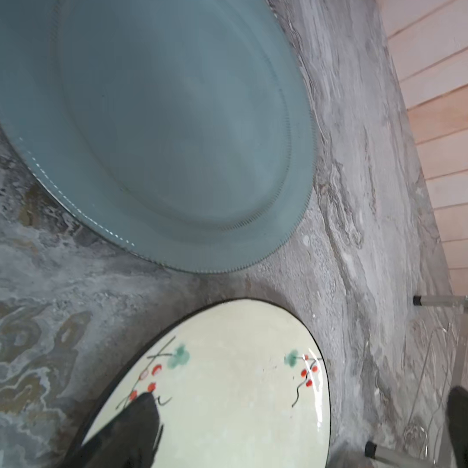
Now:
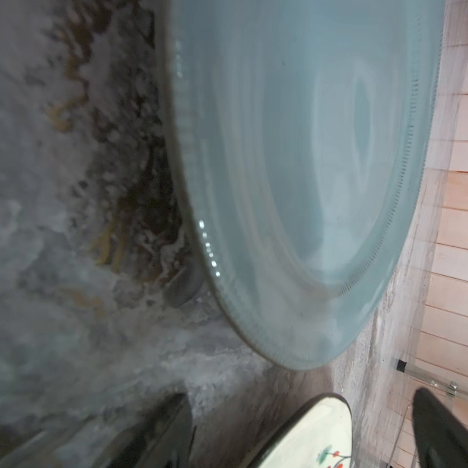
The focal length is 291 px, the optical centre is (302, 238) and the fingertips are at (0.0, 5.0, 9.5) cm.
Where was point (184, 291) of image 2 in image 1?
[89, 237]
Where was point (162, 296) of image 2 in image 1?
[73, 240]
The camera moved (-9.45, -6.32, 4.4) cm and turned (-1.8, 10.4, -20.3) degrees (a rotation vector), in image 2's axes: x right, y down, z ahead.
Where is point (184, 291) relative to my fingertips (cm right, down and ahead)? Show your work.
Same point in image 1: (89, 237)
Lens distortion: small
With the camera's turn undone = (89, 237) rotated by (1.8, -10.4, 20.3) degrees = (13, 130)
Shift in x = 13 - 184 = -171 px
Pixels from centre = 13 - 302 = -289 px
Depth = (focal length * move right - pixels from centre * move ahead) / shift = (291 * (-9.45) - (-289) * 4.4) / (-171) = (-2749.95 - (-1271.6)) / (-171) = -1478.35 / (-171) = 8.6 cm
Right of the camera = (x - centre x) * depth / focal length = (184 - 302) * 8.6 / 291 = -3.5 cm
Down from the camera = (y - centre y) * depth / focal length = (291 - 238) * 8.6 / 291 = 1.6 cm
From the fingertips = (right, down, depth) - fingertips = (-3.5, 1.6, 8.6) - (0.0, 5.0, 9.5) = (-3.5, -3.4, -0.9) cm
Would the fingertips close on that exact spot? no
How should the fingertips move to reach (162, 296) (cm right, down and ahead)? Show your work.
Same point in image 1: (73, 240)
Lens distortion: small
With the camera's turn undone = (73, 240) rotated by (1.8, -10.4, 20.3) degrees = (-10, 125)
Shift in x = -10 - 162 = -172 px
Pixels from centre = -10 - 302 = -312 px
Depth = (focal length * move right - pixels from centre * move ahead) / shift = (291 * (-9.45) - (-312) * 4.4) / (-172) = (-2749.95 - (-1372.8)) / (-172) = -1377.15 / (-172) = 8.0 cm
Right of the camera = (x - centre x) * depth / focal length = (162 - 302) * 8.0 / 291 = -3.8 cm
Down from the camera = (y - centre y) * depth / focal length = (296 - 238) * 8.0 / 291 = 1.6 cm
From the fingertips = (right, down, depth) - fingertips = (-3.8, 1.6, 8.0) - (0.0, 5.0, 9.5) = (-3.8, -3.4, -1.5) cm
Would the fingertips close on that exact spot? no
